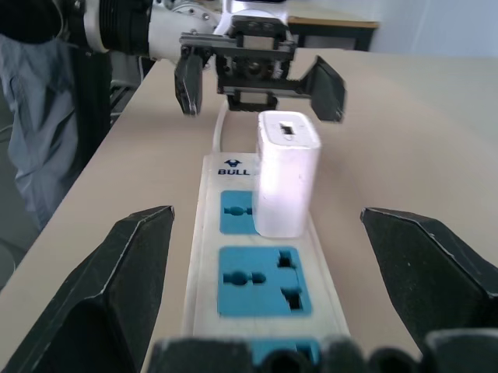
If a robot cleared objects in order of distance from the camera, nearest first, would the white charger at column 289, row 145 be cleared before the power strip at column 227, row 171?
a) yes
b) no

a

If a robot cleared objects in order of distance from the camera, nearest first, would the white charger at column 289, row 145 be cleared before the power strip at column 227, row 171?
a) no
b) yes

b

